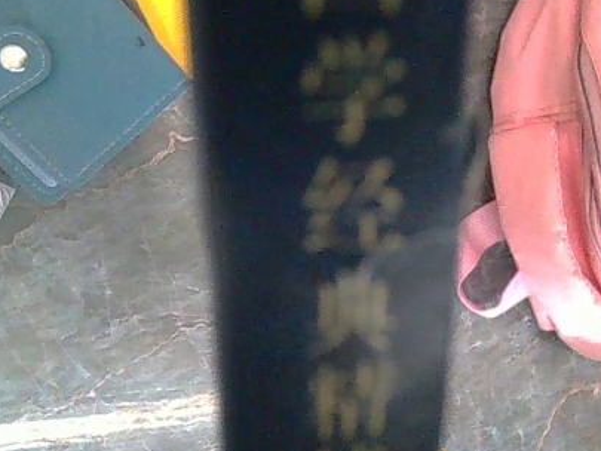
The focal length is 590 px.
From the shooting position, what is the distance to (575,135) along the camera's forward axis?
0.290m

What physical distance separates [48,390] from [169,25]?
0.545ft

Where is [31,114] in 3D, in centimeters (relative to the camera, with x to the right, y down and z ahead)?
(-10.3, -4.2, 22.8)

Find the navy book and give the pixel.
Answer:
(327, 189)

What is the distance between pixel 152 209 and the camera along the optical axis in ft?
0.880

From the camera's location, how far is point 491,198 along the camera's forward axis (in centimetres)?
35.4

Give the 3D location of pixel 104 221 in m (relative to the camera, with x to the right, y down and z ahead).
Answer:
(-0.086, -0.001, 0.260)

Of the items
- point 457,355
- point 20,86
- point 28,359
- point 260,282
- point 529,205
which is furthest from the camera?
point 457,355

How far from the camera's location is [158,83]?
23.6 cm

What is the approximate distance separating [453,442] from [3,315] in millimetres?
274

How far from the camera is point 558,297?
12.13 inches

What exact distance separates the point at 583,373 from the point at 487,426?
0.312 ft

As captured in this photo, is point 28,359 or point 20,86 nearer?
point 20,86

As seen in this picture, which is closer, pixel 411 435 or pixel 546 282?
pixel 411 435

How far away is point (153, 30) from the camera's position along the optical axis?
24.4 centimetres

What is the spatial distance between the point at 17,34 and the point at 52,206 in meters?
0.070

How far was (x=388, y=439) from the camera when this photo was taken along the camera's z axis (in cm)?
4.8

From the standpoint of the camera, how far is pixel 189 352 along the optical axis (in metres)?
0.284
